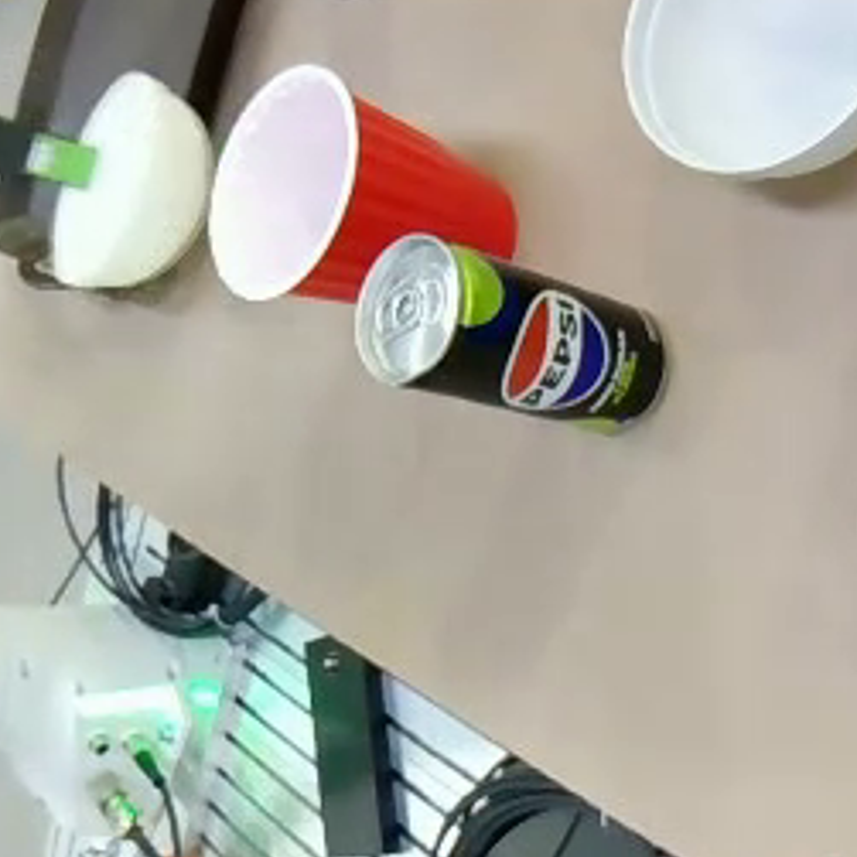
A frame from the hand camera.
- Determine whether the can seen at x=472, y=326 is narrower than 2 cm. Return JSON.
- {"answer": false}
